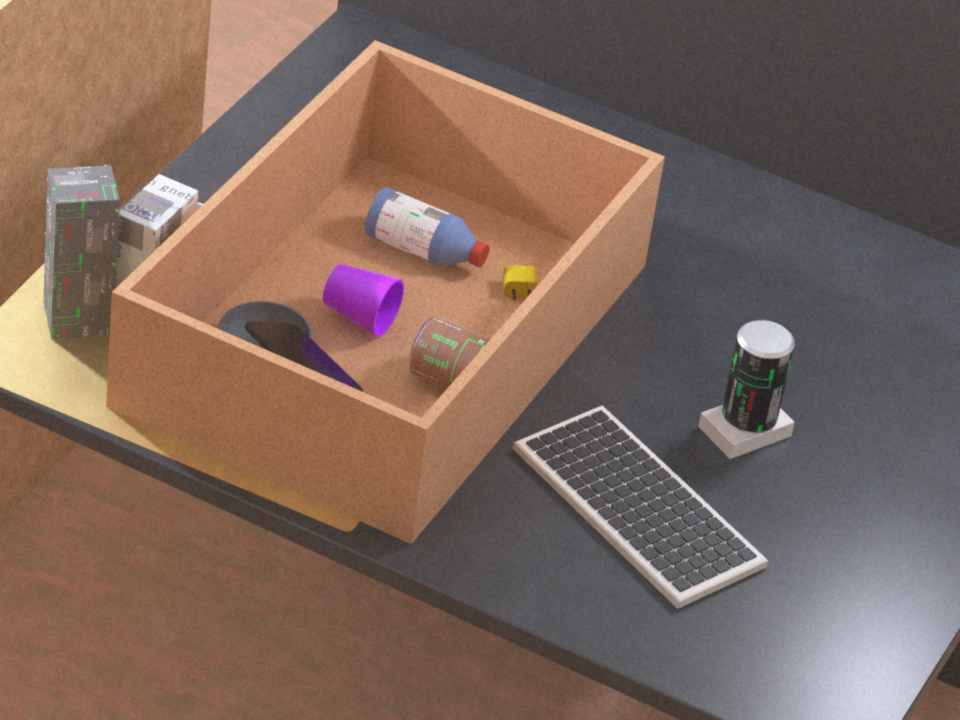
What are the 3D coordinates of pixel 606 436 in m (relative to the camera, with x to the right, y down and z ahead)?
(0.146, 0.088, 3.928)

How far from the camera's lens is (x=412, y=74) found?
4.20 m

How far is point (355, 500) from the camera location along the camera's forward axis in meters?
3.78

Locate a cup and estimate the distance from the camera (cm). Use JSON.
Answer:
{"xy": [364, 297], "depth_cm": 399.9}

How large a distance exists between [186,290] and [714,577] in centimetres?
70.0

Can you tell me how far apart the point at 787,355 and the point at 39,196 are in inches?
43.89

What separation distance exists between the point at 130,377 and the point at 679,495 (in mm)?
635

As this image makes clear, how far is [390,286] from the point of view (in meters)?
4.00

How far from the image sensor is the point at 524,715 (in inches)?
180.38

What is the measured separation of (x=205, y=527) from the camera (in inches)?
188.64

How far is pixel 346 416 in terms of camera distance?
371.8 centimetres

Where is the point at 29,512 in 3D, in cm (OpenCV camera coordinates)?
(-63.1, 21.4, 477.5)

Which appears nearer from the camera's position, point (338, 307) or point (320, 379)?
point (320, 379)

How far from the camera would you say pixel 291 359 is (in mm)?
3885

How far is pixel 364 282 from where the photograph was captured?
157.76 inches

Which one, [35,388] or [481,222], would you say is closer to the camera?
[35,388]

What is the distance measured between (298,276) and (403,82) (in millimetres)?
290

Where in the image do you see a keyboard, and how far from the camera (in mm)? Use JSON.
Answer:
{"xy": [640, 506], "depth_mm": 3844}
